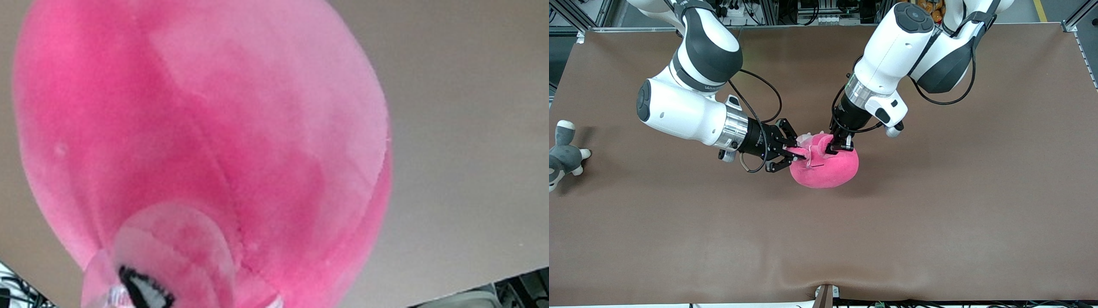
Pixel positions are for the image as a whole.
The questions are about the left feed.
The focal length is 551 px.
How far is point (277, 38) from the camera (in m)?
0.172
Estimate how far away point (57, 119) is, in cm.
16.4
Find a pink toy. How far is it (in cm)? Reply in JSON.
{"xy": [203, 128], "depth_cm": 15.7}
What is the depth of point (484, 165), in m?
0.876
